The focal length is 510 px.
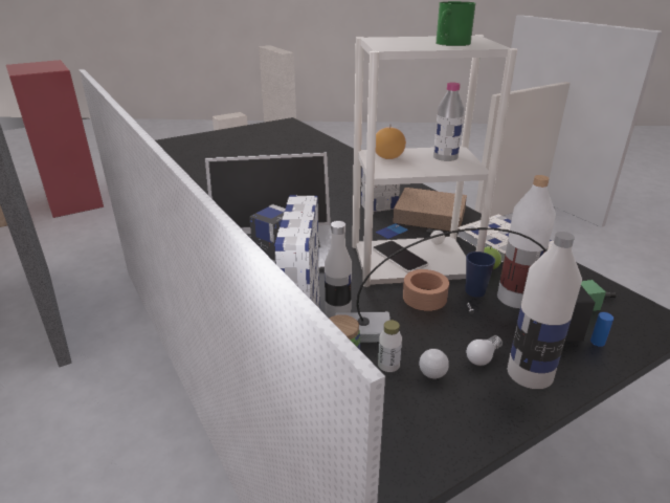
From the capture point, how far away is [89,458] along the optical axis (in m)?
1.61

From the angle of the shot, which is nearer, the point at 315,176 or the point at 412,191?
the point at 315,176

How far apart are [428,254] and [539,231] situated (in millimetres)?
350

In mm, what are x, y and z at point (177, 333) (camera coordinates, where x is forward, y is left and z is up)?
(1662, 509, -265)

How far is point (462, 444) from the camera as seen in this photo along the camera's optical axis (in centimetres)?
87.8

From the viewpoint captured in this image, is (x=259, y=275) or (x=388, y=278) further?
(x=388, y=278)

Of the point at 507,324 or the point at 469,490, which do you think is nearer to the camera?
the point at 507,324

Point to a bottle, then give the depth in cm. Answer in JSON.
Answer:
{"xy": [337, 272], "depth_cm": 110.9}

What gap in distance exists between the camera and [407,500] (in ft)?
2.59

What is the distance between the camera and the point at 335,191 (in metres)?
1.81

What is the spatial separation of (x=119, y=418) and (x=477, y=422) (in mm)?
1312

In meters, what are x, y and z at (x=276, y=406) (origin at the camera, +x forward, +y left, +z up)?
(0.893, 0.101, -0.268)

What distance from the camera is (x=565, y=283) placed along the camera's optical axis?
0.87 m

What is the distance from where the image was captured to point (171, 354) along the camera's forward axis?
6.362ft

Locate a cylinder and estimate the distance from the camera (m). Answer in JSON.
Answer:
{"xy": [602, 329], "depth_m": 1.074}

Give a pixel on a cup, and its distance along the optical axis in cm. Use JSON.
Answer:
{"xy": [478, 272], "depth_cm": 121.0}

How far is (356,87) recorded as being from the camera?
1.24 metres

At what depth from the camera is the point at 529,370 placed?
0.97m

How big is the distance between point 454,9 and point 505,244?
644 mm

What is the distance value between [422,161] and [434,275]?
27.7 centimetres
